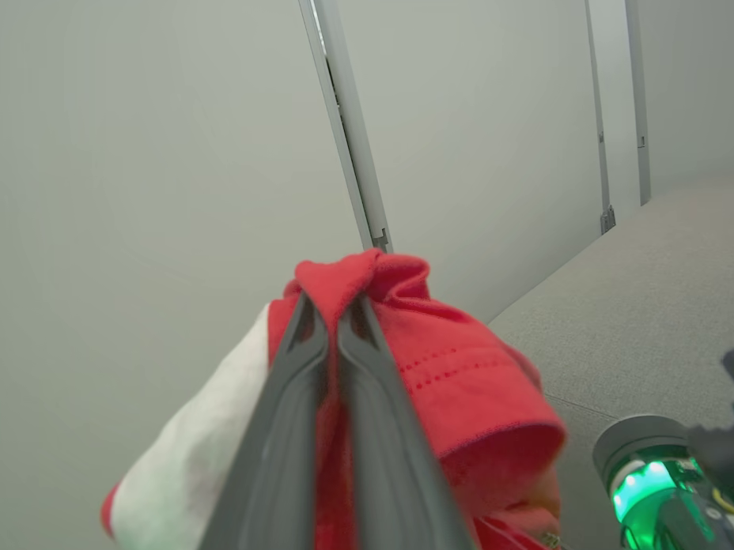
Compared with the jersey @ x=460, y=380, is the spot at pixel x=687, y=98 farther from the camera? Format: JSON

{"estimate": true}

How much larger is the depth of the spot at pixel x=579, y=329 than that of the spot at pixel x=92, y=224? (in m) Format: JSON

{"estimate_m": 0.079}

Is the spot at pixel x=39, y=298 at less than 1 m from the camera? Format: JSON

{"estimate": true}

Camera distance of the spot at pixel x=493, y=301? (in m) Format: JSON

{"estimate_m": 1.108}

